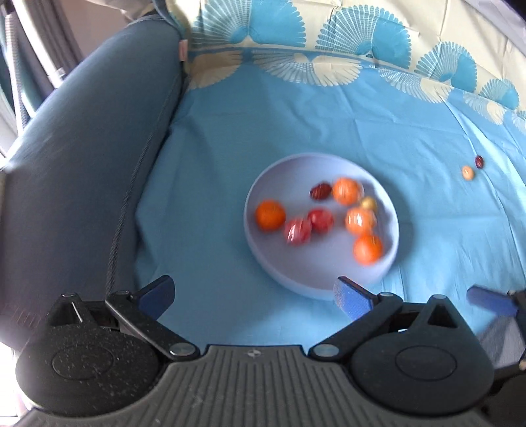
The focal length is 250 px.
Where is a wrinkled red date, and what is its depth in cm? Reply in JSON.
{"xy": [320, 191], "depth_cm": 31.1}
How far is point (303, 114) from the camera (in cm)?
41.2
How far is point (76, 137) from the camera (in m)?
0.214
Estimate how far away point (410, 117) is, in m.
0.413
